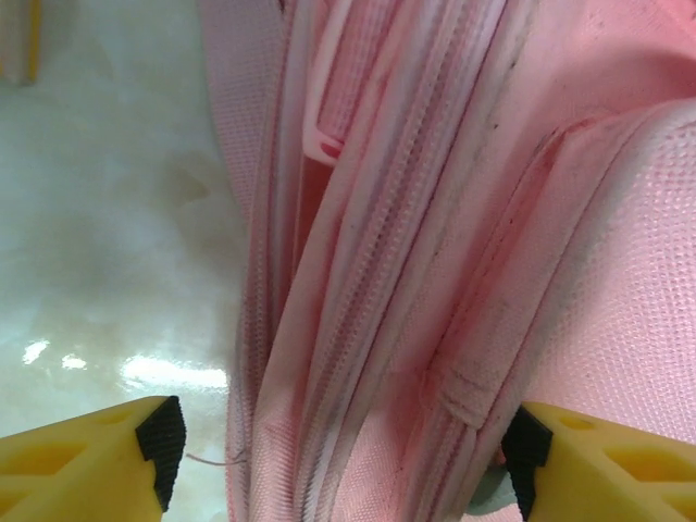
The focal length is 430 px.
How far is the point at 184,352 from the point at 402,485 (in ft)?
0.238

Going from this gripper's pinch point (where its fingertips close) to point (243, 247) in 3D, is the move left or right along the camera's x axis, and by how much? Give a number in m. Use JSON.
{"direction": "left", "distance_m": 0.029}

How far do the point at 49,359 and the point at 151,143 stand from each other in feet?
0.220

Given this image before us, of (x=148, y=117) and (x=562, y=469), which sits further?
(x=148, y=117)

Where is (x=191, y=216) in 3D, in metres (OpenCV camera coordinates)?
(-0.041, -0.013, 0.119)

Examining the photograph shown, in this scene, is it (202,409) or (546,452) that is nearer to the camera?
(546,452)

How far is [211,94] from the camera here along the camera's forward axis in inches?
4.43

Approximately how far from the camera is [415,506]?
92 mm

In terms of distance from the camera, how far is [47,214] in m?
0.110

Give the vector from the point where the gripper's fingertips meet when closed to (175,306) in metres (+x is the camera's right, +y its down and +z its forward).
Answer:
(-0.049, -0.022, 0.030)

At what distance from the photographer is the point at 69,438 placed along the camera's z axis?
72 millimetres

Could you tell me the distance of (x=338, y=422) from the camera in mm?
89

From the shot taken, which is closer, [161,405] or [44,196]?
[161,405]

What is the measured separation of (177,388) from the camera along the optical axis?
130mm

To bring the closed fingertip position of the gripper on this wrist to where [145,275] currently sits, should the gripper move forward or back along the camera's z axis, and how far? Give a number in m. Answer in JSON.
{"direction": "forward", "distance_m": 0.026}

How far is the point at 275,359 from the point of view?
3.70 inches

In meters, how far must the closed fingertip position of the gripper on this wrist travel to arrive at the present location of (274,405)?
0.016

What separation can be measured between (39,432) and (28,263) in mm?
57

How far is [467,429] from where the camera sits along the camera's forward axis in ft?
0.277

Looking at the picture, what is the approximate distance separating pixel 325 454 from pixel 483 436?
0.109 feet

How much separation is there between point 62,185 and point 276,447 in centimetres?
8.5

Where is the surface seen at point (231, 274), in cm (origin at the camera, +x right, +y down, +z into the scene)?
(-3.2, 0.3, 12.6)

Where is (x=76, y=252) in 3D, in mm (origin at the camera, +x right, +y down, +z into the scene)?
(-71, -3, 114)

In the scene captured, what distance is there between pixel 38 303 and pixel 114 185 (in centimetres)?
3.9

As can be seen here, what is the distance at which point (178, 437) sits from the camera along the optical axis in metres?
0.093

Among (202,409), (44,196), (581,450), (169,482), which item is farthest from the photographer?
(202,409)

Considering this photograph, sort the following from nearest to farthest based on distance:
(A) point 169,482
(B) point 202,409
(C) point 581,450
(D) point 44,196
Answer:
(C) point 581,450 → (A) point 169,482 → (D) point 44,196 → (B) point 202,409
